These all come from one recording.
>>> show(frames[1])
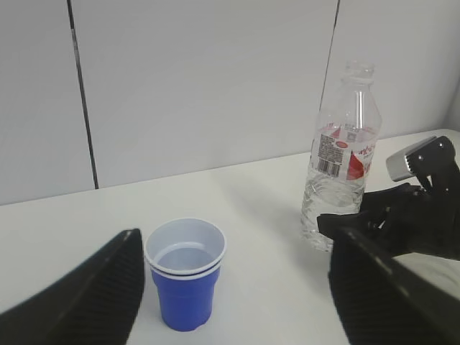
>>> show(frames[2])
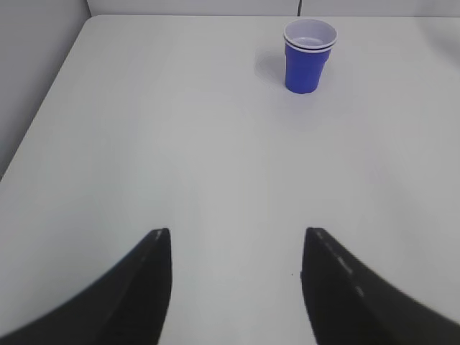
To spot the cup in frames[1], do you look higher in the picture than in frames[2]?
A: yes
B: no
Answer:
B: no
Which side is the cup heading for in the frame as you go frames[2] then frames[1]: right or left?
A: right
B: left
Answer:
B: left
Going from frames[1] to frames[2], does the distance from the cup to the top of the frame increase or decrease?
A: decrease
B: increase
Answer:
A: decrease
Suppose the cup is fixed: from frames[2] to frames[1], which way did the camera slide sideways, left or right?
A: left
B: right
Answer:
B: right
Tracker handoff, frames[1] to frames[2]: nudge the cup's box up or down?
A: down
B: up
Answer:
B: up
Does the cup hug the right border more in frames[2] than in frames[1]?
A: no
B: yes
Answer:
B: yes
